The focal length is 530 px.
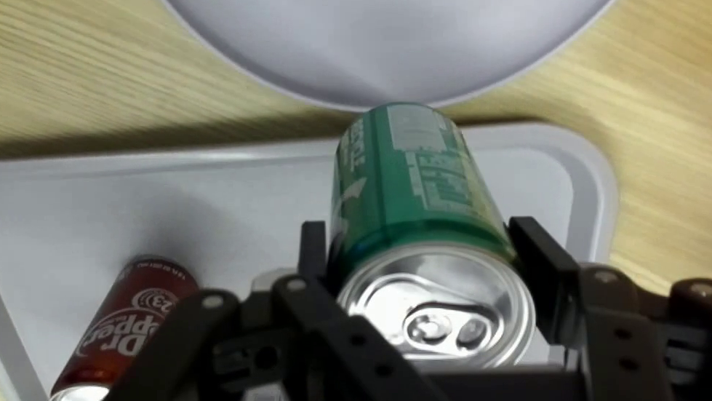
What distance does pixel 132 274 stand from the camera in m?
0.322

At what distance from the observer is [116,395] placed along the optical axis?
88mm

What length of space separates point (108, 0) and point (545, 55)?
0.221 meters

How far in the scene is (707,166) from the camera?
31.7cm

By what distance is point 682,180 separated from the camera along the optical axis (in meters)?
0.322

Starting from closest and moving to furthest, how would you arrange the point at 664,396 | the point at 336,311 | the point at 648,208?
the point at 664,396
the point at 336,311
the point at 648,208

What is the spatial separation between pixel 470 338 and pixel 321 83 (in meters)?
0.174

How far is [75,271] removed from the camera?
13.52 inches

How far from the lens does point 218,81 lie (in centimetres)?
28.6

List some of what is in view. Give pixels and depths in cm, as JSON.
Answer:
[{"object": "gray tray", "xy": [69, 213], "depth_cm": 32.2}]

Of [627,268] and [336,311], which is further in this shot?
[627,268]

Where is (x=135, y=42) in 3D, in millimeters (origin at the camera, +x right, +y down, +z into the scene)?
(-117, -84, 275)

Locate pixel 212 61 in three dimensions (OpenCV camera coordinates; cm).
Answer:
(-7.7, -7.5, 28.1)

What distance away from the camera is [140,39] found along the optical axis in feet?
0.899

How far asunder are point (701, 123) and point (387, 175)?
0.752ft

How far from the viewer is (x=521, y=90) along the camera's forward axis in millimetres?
293

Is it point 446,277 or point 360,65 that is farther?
point 360,65

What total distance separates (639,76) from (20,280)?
0.398m
